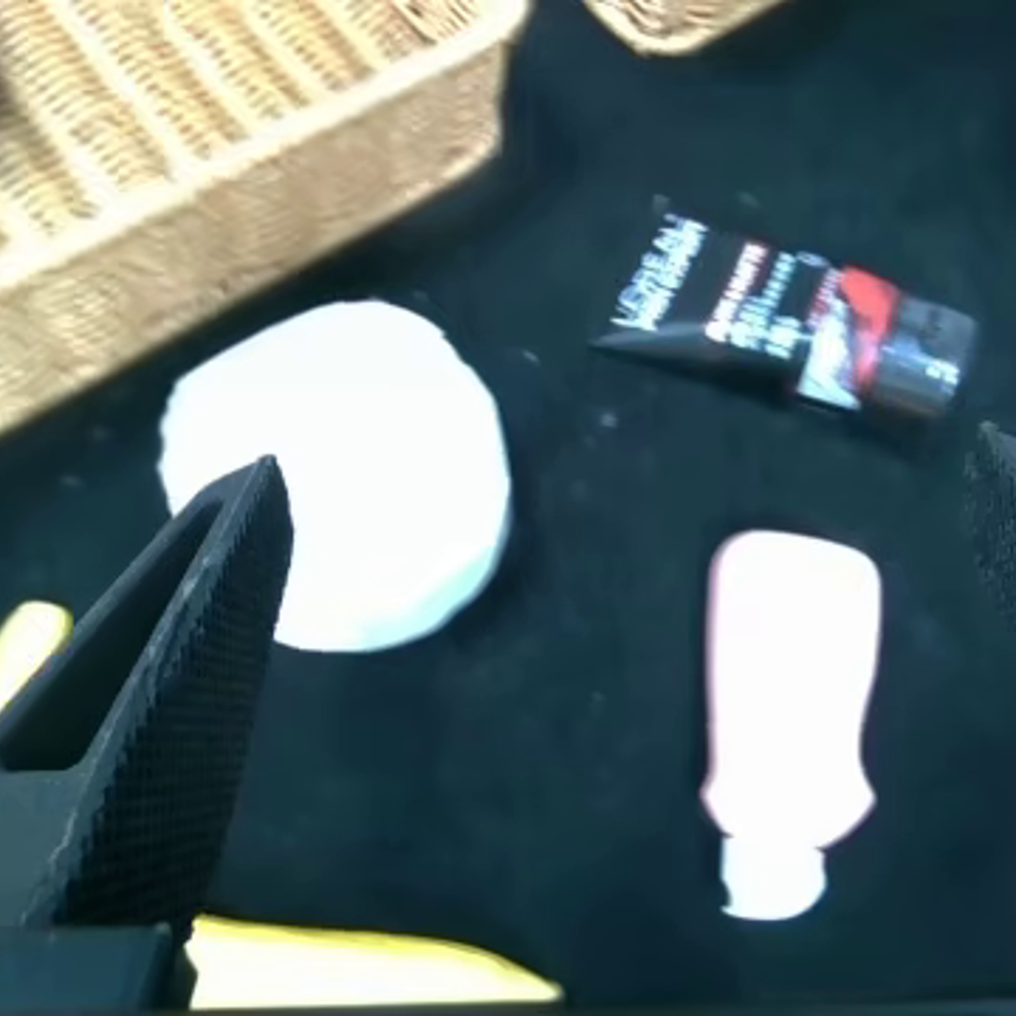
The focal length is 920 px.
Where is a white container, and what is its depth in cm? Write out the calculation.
Pixel: (791, 582)
Endpoints: (785, 919), (797, 536)
Size in pixels = √((797 − 785)² + (919 − 536)²) = 383 px
Real size ≈ 11.4 cm
Depth = focal length × real size ÷ size in pixels = 920 × 11.4 ÷ 383 = 27.4 cm
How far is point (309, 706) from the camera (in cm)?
27.6
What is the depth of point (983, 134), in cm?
40.8
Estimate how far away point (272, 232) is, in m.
0.300
